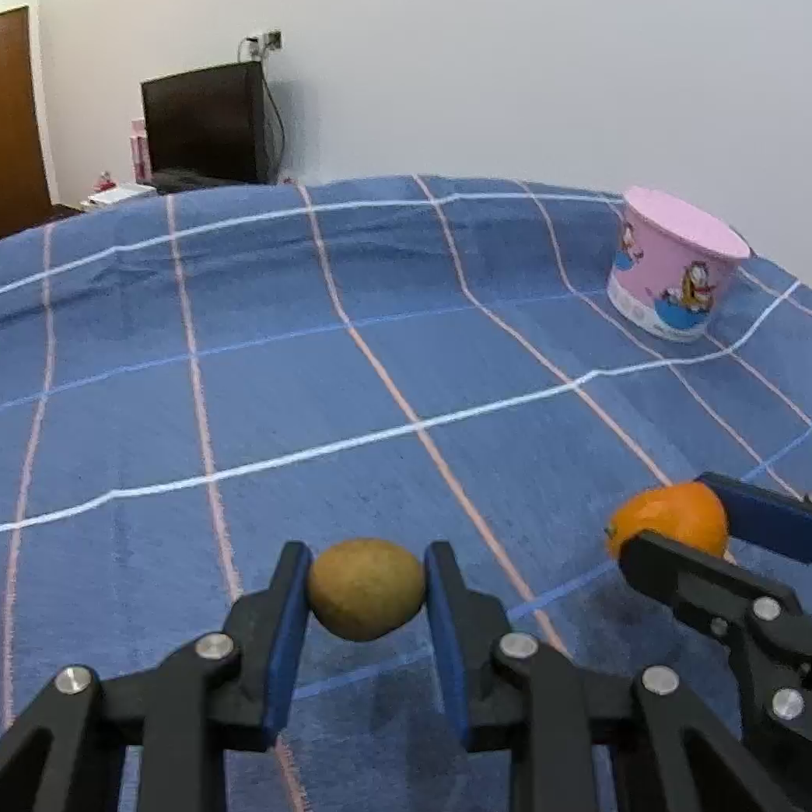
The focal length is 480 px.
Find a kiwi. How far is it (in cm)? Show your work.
Pixel: (365, 587)
Edge pixels: (314, 612), (419, 560)
Apparent span = √((419 − 314)² + (612 − 560)²) = 117 px
Real span ≈ 2.7 cm
Distance from the camera = focal length × real span / apparent span = 480 × 2.7 / 117 = 11.1 cm
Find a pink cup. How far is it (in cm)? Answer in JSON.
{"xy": [676, 261], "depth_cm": 24.5}
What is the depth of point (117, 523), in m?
0.162
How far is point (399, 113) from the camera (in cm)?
103.3
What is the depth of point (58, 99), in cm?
232.5
